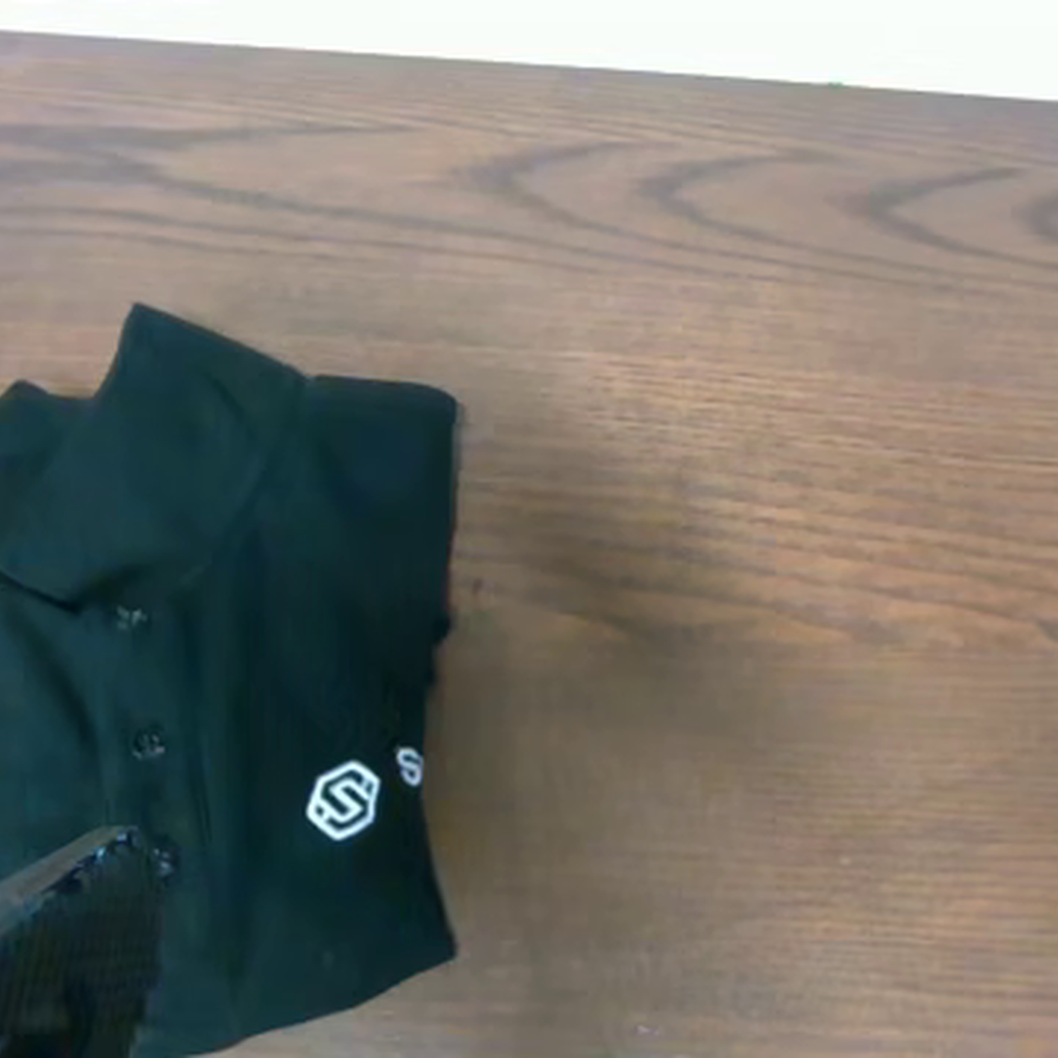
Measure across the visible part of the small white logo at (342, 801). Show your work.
True size: about 2.2 cm
Edges: (319, 825), (371, 773)
Apparent size = sqrt((371 - 319)^2 + (825 - 773)^2) = 74 px
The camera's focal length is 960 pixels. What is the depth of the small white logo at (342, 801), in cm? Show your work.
Distance from the camera = focal length * true size / apparent size = 960 * 2.2 / 74 = 28.5 cm
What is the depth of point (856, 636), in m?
0.377
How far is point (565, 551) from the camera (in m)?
0.387
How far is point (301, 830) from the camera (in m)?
0.290
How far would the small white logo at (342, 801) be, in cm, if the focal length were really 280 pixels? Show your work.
Distance from the camera = focal length * true size / apparent size = 280 * 2.2 / 74 = 8.3 cm
